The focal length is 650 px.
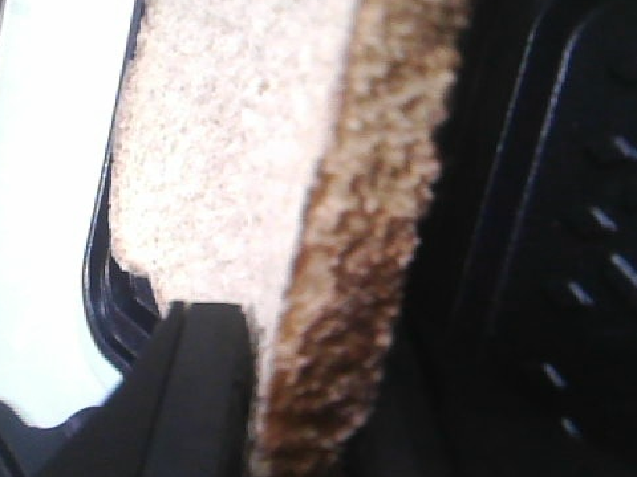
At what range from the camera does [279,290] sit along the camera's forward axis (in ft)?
0.272

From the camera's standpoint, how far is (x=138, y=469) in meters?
0.071

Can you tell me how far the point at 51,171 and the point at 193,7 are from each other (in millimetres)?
251

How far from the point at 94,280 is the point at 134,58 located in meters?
0.070

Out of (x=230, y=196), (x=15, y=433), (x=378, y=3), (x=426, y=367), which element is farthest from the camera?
(x=15, y=433)

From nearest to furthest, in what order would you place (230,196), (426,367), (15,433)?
1. (426,367)
2. (230,196)
3. (15,433)

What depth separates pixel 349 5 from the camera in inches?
2.84

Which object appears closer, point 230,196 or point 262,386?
point 262,386

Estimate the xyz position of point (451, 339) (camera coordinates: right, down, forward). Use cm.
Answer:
(2.4, 1.8, 11.8)

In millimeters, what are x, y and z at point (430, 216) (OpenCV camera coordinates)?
(21, -4, 121)

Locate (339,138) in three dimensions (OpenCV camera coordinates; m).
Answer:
(0.002, -0.011, 0.073)

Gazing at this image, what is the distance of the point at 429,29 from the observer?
7.3cm

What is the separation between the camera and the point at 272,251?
0.324ft

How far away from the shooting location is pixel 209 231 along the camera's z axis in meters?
0.146

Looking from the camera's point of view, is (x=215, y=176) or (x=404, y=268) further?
(x=215, y=176)

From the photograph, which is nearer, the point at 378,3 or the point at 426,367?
the point at 378,3

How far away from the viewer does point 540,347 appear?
10.6 cm

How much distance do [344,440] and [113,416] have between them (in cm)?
2.8

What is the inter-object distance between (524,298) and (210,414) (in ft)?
0.181

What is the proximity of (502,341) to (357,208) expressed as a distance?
0.048m

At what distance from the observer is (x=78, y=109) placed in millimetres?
358

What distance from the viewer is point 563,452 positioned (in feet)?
0.245

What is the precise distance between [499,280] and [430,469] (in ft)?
0.143
